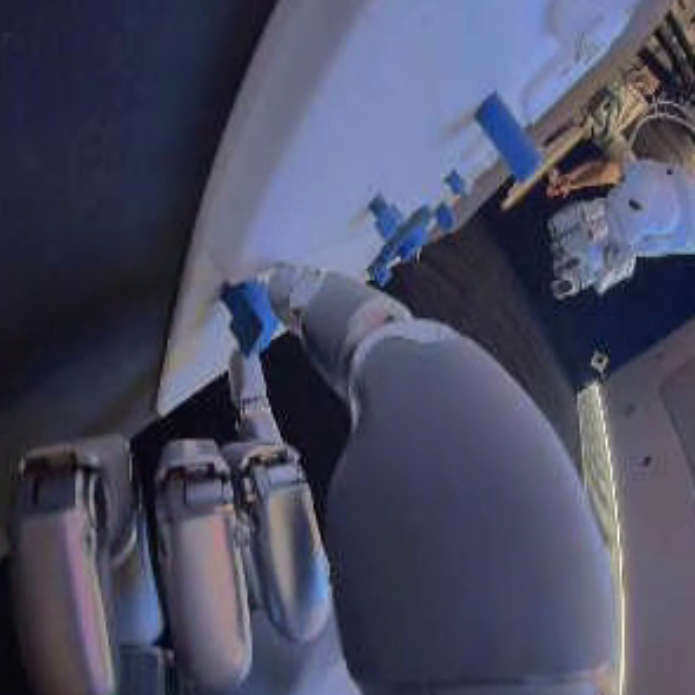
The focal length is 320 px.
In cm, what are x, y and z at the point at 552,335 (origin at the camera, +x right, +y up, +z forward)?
(212.6, 16.1, 294.4)

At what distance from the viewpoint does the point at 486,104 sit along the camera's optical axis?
134 millimetres

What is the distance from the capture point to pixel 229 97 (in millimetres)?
69

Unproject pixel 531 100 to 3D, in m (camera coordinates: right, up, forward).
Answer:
(0.151, 0.170, 0.217)

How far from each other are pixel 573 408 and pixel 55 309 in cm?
358.7

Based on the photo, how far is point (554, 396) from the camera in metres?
2.44

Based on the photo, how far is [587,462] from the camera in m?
2.31

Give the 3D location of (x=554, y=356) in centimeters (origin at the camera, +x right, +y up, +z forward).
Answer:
(213.9, -1.3, 290.8)

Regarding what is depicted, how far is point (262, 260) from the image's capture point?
0.354ft

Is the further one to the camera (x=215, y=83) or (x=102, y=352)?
(x=102, y=352)

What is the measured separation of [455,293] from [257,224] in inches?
75.87

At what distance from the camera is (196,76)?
0.06 meters

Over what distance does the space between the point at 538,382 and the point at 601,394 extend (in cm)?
123.2

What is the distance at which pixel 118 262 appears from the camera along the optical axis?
7.7cm

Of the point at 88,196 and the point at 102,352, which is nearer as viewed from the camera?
the point at 88,196

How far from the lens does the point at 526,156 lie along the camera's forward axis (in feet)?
0.44

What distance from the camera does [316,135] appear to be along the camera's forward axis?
0.07 m

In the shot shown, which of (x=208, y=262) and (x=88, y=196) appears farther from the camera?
(x=208, y=262)

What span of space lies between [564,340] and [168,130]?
366.2 centimetres

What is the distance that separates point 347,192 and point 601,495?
296.7 cm

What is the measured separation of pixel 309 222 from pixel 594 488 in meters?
3.01
